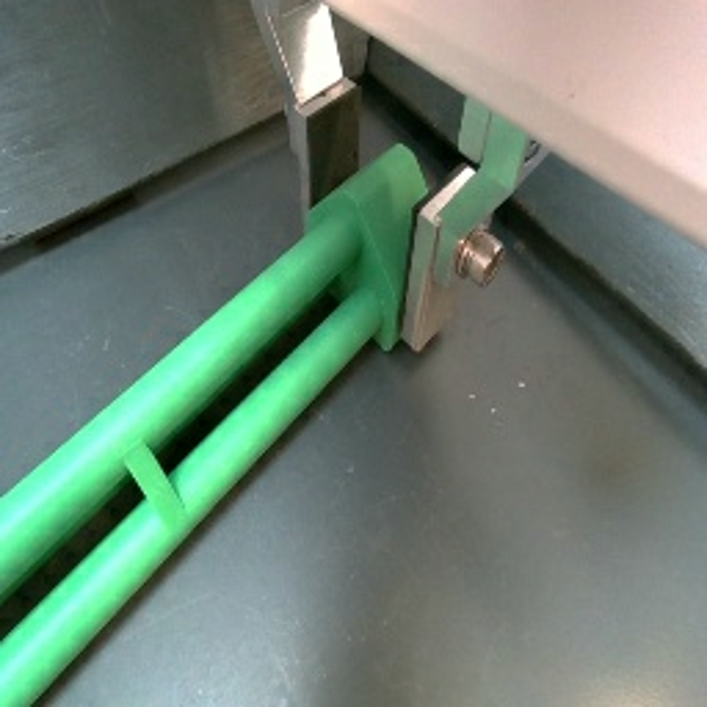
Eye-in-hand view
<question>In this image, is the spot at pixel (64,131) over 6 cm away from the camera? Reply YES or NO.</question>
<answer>YES</answer>
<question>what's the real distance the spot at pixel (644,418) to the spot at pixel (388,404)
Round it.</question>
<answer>8 cm</answer>
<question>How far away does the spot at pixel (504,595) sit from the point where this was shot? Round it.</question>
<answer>11 cm</answer>
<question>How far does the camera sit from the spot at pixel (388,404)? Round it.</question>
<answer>13 cm</answer>
